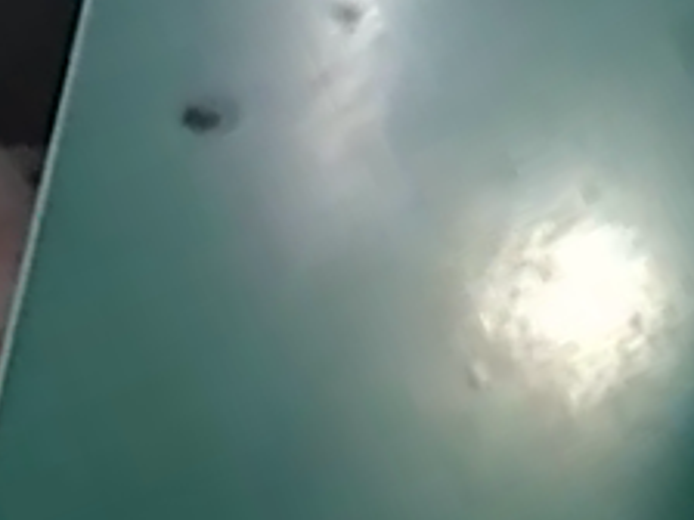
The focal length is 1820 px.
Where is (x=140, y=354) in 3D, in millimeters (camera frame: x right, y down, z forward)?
(-105, 49, 931)

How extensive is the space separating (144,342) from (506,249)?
190mm

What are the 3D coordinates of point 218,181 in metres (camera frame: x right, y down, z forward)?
(-0.067, -0.041, 0.949)

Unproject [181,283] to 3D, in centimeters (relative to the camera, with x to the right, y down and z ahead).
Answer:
(-8.5, 1.2, 93.6)

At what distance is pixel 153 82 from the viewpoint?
0.957 metres

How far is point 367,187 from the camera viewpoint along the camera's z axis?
0.949 meters

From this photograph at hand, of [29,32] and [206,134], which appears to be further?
[29,32]

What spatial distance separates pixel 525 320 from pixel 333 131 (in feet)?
0.453

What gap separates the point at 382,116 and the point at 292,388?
152 mm

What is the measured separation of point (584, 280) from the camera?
3.087 feet

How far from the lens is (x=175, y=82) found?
3.152ft

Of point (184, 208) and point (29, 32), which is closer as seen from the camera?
point (184, 208)

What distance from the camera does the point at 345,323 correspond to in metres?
0.935

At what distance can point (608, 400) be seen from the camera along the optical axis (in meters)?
0.941

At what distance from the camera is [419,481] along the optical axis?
93.5cm

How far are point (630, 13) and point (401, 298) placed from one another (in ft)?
0.885

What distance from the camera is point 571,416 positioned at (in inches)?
36.99

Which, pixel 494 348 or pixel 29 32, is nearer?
pixel 494 348

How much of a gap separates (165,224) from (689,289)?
0.879 feet

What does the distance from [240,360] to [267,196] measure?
0.283 feet

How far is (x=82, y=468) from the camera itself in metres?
0.924
